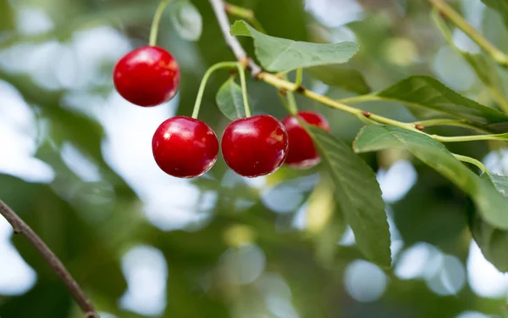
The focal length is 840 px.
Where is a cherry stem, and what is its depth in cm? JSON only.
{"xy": [206, 80], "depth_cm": 26.6}
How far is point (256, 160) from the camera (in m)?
0.25
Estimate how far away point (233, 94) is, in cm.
26.3
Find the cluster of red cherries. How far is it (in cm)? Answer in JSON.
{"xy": [200, 137], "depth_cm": 25.0}
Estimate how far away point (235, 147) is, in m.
0.24
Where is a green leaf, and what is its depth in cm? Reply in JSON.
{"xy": [356, 196], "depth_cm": 25.1}
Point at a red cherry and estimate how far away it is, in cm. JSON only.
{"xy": [184, 147], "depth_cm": 24.7}
